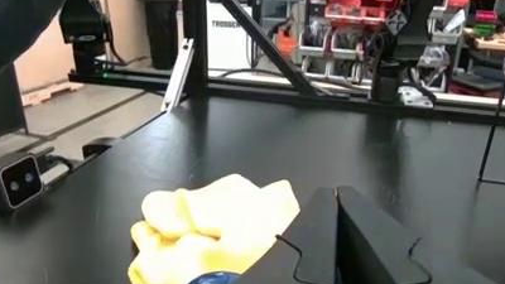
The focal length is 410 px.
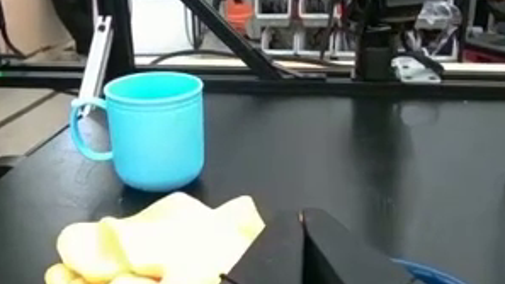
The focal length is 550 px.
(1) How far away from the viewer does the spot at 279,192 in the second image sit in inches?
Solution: 19.9
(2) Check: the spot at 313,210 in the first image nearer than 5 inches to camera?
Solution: yes
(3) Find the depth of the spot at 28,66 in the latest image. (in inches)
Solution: 36.0
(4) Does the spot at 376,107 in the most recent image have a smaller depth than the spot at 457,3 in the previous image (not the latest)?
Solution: yes
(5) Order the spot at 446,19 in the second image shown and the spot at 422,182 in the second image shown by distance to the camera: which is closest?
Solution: spot at 422,182 in the second image shown
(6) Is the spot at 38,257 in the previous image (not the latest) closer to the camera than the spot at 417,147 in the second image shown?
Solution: yes
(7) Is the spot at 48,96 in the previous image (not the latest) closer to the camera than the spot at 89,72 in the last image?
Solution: no
